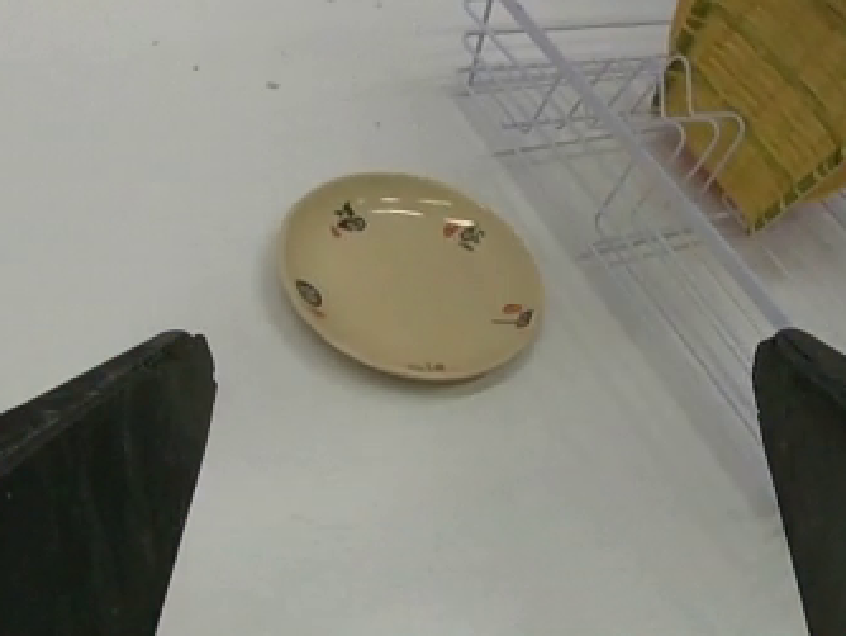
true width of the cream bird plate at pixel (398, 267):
14.9cm
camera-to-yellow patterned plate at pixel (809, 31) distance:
61.3cm
